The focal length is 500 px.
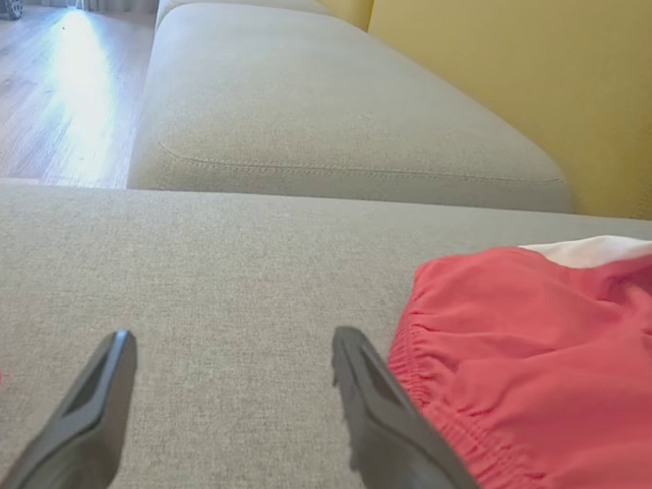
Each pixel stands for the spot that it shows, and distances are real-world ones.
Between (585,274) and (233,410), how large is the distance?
8.99 inches

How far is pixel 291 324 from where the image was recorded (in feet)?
0.853

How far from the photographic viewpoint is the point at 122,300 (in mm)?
252

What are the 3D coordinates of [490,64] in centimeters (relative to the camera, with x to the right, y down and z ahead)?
(28.3, -31.4, 97.7)

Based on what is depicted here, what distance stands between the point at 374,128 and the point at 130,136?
1.070 m

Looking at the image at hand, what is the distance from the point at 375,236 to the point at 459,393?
201 mm

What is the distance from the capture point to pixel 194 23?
1.133 m

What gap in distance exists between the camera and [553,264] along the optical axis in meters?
0.315

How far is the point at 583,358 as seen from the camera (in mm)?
208

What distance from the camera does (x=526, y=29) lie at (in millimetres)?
899

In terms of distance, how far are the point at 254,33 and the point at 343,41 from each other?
19.4 cm

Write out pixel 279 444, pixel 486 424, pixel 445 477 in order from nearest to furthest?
pixel 445 477, pixel 486 424, pixel 279 444

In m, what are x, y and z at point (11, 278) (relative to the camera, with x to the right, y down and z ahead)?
(-0.176, 0.017, 0.253)

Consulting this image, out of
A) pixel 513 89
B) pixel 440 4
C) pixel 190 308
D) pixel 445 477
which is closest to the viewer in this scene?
pixel 445 477

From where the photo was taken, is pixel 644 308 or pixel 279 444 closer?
pixel 279 444

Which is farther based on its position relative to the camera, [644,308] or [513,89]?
[513,89]

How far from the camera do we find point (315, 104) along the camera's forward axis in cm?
69.2

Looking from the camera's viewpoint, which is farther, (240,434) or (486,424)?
(240,434)

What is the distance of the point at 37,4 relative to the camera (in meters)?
3.132

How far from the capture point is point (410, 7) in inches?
51.64

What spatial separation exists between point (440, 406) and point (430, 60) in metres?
1.122

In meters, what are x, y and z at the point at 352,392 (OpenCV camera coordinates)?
(0.005, 0.026, 0.088)

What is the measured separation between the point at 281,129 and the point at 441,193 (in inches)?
8.15
